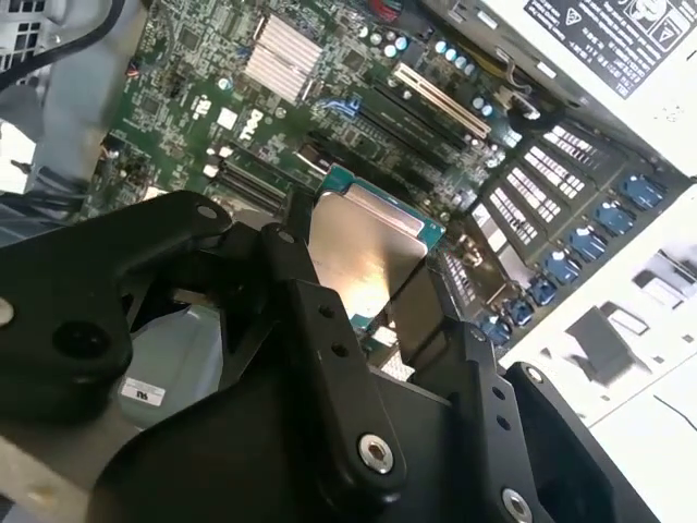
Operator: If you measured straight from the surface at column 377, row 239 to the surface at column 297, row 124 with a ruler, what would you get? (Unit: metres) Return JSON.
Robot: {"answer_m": 0.225}
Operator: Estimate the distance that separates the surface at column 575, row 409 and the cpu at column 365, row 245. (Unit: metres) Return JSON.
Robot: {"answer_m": 0.539}
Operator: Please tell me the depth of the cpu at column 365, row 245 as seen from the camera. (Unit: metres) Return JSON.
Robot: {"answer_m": 0.145}
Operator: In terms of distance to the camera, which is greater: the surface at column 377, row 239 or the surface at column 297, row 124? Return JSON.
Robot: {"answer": "surface at column 297, row 124"}
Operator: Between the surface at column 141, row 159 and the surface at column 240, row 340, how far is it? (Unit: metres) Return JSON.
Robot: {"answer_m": 0.308}
